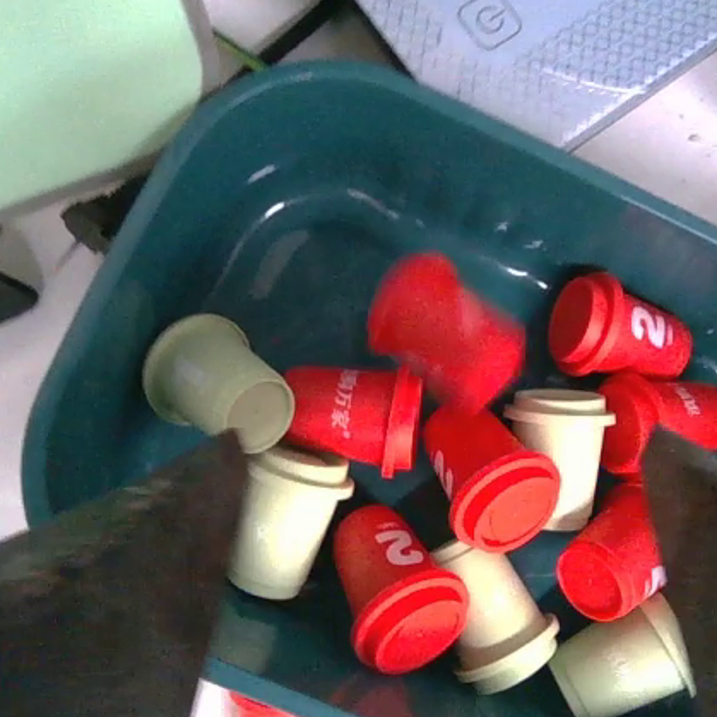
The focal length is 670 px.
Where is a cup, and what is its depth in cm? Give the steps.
Pixel: (206, 382)
Edges: (148, 351), (293, 408)
Apparent size = √((293 − 148)² + (408 − 351)²) = 156 px
Actual size ≈ 4.7 cm
Distance from the camera = focal length × actual size / apparent size = 670 × 4.7 / 156 = 20.2 cm
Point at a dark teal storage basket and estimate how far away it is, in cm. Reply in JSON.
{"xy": [317, 173], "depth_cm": 22.9}
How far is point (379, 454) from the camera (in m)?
0.20
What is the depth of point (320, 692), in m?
0.17
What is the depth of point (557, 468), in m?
0.21
